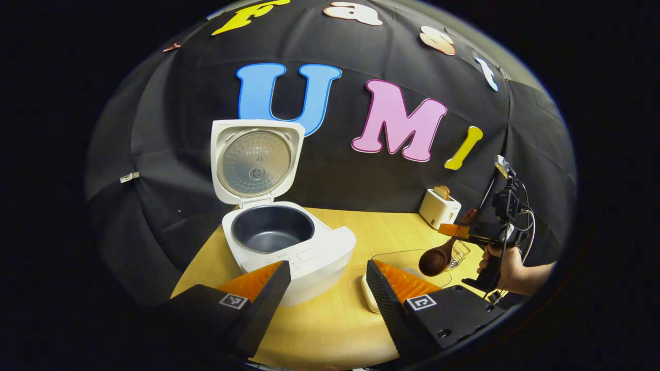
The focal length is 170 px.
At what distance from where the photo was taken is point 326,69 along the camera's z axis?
1.241ft

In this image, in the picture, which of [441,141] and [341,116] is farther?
[441,141]

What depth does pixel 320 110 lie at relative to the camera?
0.463m

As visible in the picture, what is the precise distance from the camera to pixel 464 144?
0.556m

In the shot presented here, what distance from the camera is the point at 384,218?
0.766m

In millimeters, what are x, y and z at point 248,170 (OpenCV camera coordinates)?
(-206, -56, 382)

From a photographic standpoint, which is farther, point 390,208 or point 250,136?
point 390,208

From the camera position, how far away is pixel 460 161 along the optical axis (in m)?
0.617

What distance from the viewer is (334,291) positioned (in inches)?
13.65

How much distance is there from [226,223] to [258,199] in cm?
13.0

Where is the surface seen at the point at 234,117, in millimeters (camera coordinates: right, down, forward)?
(-317, -275, 436)

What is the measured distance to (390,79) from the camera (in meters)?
0.403

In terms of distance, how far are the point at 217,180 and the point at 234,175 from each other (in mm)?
47

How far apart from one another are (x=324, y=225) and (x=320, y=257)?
0.162m

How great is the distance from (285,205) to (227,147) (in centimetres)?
25.3

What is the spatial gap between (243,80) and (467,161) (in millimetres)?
1037

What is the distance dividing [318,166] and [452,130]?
599 mm

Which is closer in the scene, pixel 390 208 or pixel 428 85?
pixel 428 85

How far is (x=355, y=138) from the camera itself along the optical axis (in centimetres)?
53.8

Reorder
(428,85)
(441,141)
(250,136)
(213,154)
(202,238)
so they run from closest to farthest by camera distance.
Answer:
(213,154), (250,136), (428,85), (441,141), (202,238)

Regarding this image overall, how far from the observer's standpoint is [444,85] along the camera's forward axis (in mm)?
395

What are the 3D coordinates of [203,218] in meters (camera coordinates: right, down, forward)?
(-0.613, 0.157, 0.624)

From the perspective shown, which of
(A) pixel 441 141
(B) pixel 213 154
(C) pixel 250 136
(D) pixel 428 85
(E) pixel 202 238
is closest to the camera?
(B) pixel 213 154
